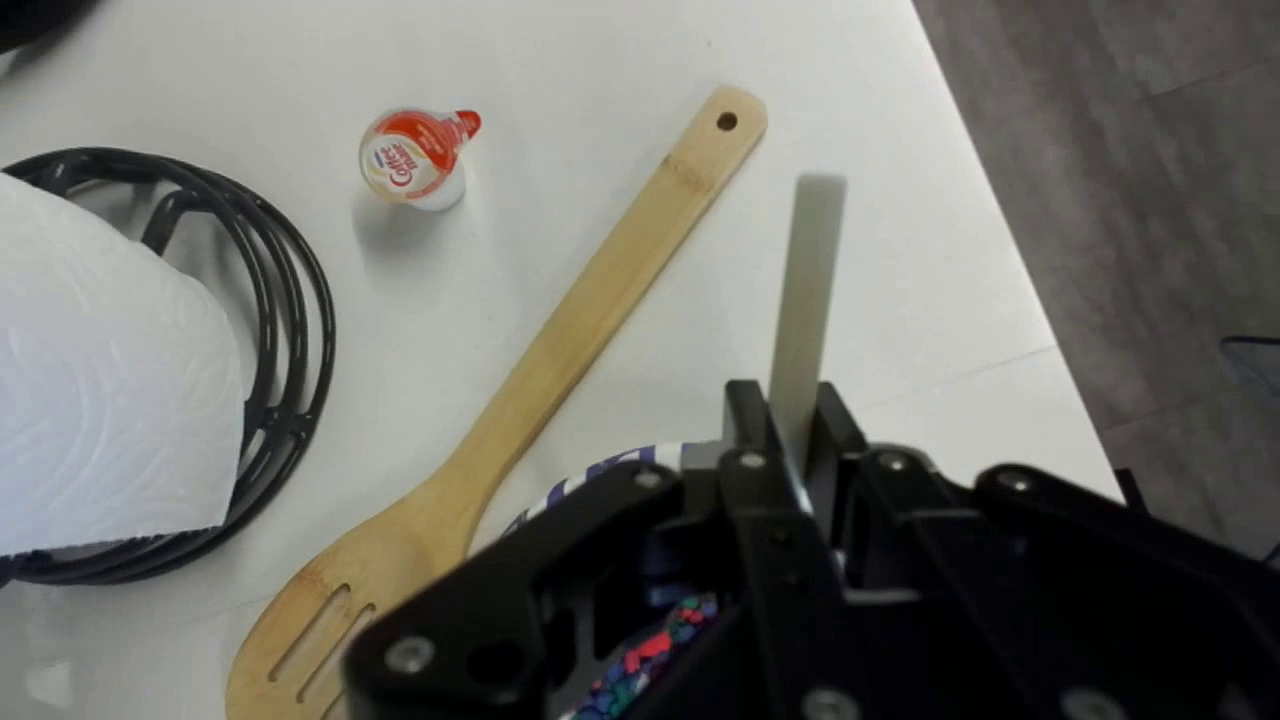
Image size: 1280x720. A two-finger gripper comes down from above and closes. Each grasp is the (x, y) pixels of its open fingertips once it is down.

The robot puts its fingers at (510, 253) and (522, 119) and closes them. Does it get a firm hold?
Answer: No

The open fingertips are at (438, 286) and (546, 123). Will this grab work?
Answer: No

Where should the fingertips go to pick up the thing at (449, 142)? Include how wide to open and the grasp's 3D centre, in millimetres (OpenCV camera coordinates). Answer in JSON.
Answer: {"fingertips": [[411, 102], [448, 263]], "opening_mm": 71, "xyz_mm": [-85, -71, 290]}

